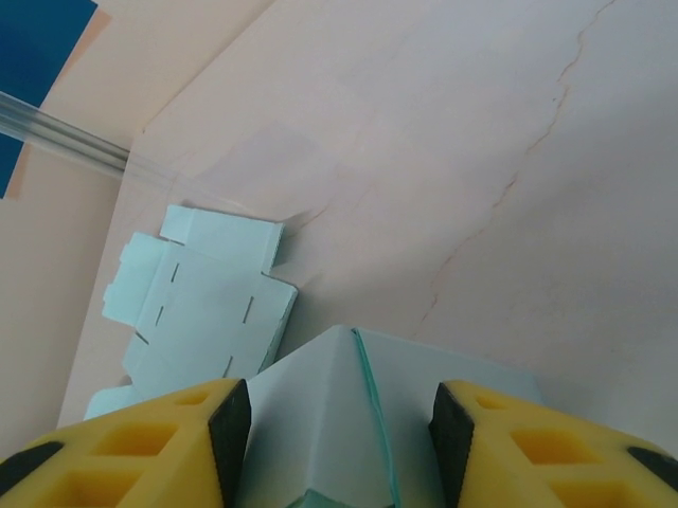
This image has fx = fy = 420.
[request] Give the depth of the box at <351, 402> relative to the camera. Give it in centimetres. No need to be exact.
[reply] 9 cm
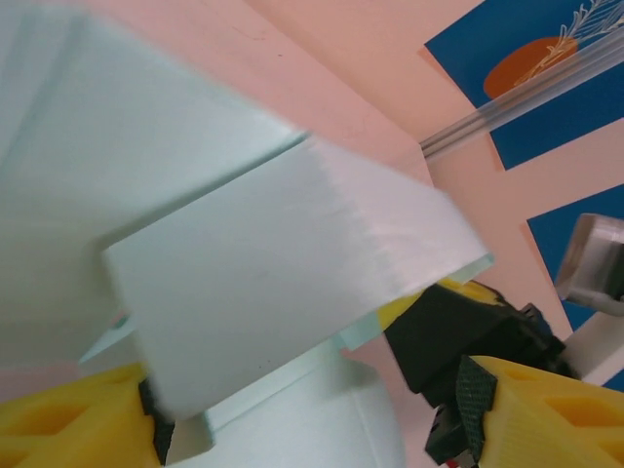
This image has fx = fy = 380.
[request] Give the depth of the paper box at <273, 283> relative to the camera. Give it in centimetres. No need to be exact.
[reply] 8 cm
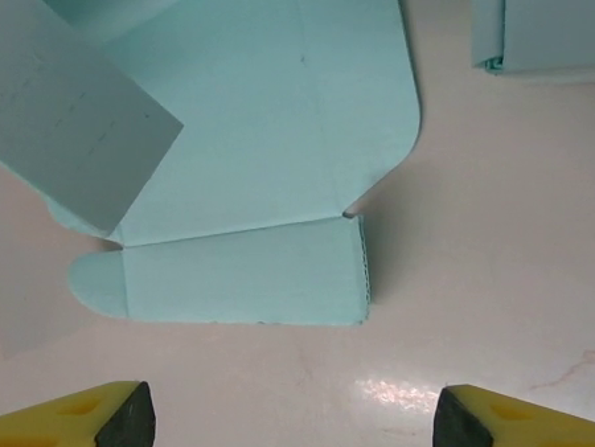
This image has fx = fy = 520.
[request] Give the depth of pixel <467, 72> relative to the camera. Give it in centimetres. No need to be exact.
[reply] 16 cm
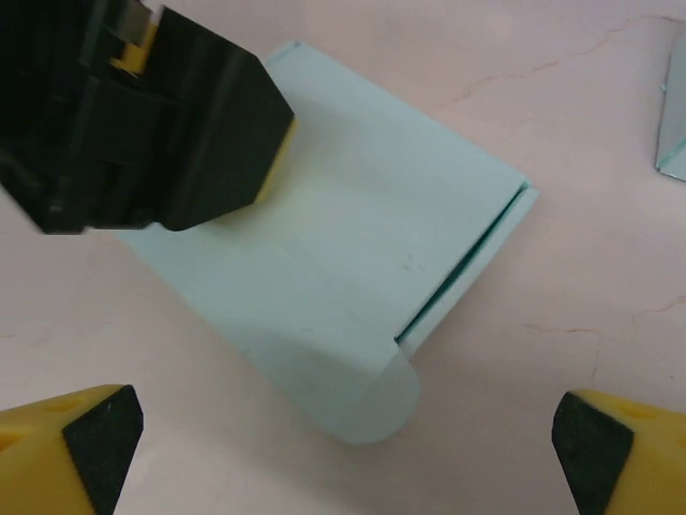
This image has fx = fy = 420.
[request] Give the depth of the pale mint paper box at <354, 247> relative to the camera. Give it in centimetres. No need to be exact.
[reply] 18 cm
